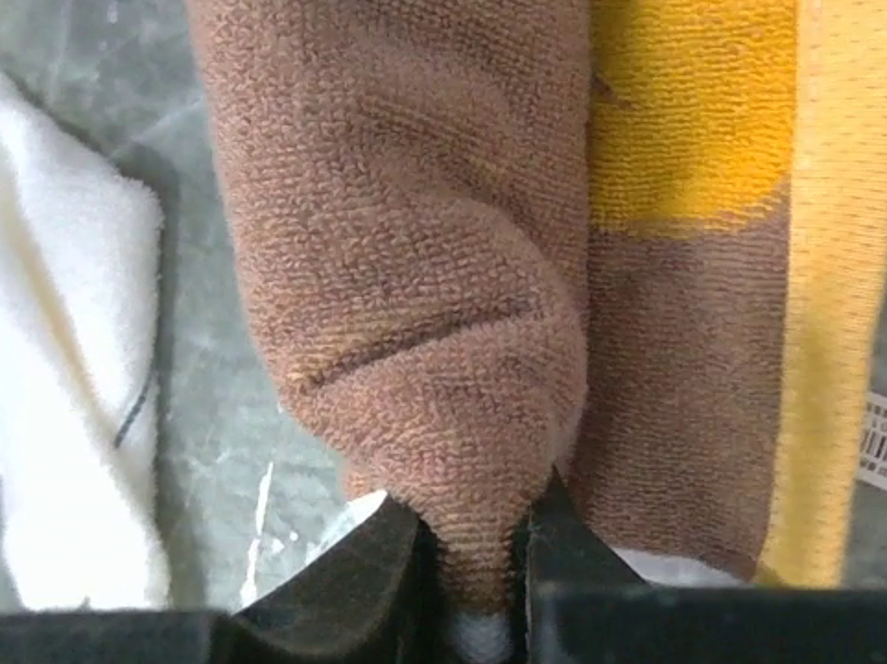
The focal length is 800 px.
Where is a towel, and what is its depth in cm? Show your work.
Pixel: (559, 128)
Edge pixels: (244, 296), (880, 296)
Size in pixels = 880 - 244 = 636 px
Physical size ≈ 9.8 cm
Depth = focal length * physical size / size in pixels = 800 * 9.8 / 636 = 12.3 cm
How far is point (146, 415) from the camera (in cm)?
25.5
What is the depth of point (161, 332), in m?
0.251
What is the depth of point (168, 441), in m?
0.259
